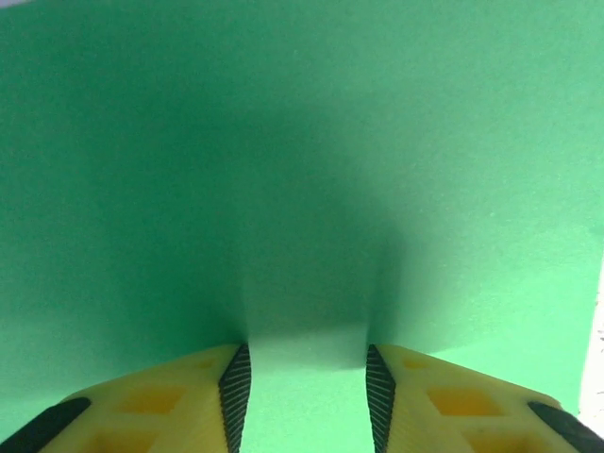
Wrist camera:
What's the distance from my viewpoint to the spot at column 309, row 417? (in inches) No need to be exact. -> 4 inches
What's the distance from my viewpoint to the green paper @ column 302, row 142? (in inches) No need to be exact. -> 3 inches
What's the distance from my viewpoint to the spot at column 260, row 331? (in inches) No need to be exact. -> 4 inches
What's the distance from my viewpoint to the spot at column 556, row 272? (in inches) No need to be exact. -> 4 inches
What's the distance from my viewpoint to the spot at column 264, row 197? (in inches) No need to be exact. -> 3 inches
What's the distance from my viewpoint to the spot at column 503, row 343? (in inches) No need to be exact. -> 4 inches
